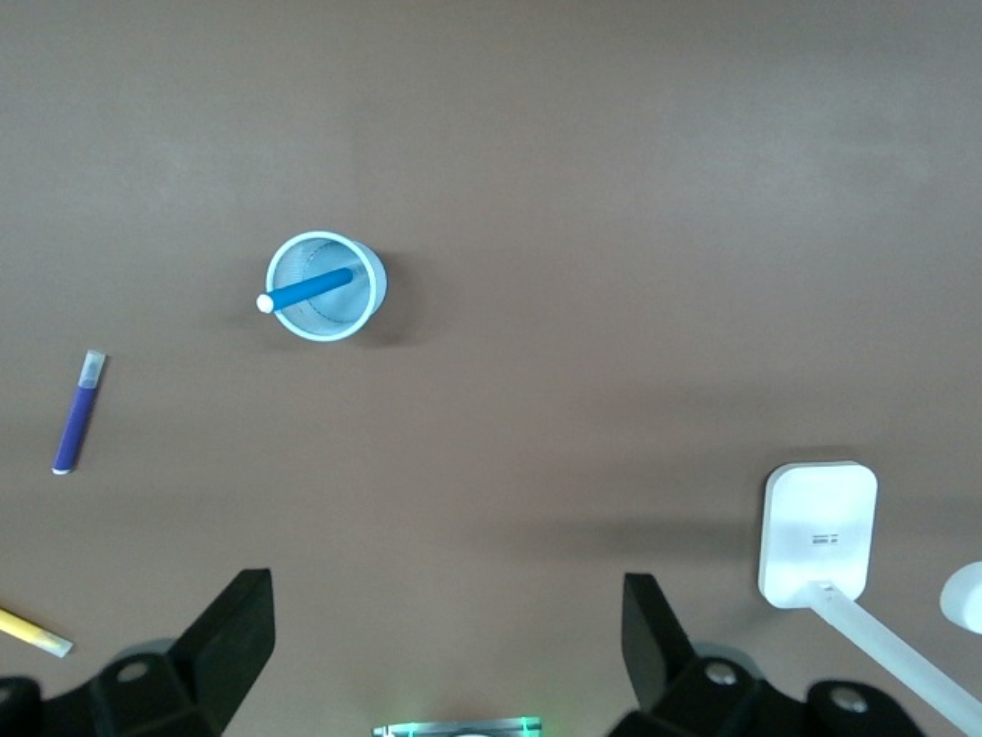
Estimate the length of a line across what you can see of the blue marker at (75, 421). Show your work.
Actual size ≈ 13.0 cm
Edges: (61, 473), (96, 352)
Size in pixels = √((96 − 61)² + (473 − 352)²) = 126 px
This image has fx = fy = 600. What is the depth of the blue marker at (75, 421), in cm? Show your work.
Depth = focal length × actual size ÷ size in pixels = 600 × 13.0 ÷ 126 = 61.9 cm
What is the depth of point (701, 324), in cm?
61.7
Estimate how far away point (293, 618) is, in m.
0.653
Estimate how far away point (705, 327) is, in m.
0.618
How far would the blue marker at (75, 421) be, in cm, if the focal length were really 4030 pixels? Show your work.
Depth = focal length × actual size ÷ size in pixels = 4030 × 13.0 ÷ 126 = 415.8 cm
